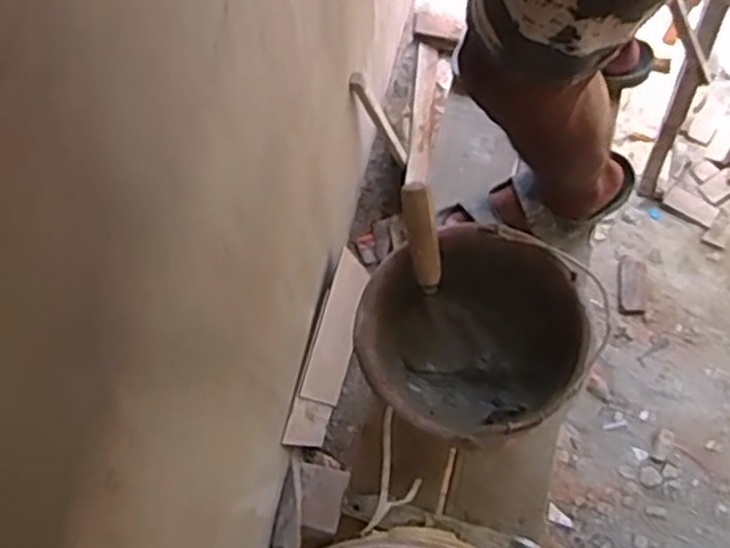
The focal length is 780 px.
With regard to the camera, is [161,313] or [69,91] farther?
[161,313]

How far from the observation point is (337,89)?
6.909 ft

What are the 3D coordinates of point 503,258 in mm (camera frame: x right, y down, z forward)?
(160, -18, 908)

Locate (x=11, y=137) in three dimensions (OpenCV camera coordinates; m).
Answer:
(-0.291, -0.112, 0.635)

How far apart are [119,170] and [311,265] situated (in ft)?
5.22

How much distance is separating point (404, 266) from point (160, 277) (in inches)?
14.19

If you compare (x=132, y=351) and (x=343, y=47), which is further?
(x=343, y=47)

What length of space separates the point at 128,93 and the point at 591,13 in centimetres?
51.9

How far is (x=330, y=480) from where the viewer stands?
9.094ft

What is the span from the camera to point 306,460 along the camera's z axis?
9.322 ft

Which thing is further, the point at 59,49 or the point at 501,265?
the point at 501,265

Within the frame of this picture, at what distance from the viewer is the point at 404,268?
0.92 metres

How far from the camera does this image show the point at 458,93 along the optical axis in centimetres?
109.3

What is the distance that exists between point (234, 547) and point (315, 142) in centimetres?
116.2

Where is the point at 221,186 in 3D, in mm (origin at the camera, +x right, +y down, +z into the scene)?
(-230, -139, 1244)

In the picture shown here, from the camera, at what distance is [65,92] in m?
0.71

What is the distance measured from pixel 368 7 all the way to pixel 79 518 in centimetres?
172.8

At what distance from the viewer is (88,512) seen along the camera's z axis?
3.325ft

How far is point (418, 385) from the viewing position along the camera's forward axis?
3.060 ft

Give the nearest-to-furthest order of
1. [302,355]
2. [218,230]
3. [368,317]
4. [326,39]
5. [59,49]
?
[59,49] → [368,317] → [218,230] → [326,39] → [302,355]

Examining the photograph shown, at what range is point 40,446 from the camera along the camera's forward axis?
0.83m

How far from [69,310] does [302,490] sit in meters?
2.09

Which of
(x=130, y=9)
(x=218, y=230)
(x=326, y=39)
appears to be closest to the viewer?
(x=130, y=9)
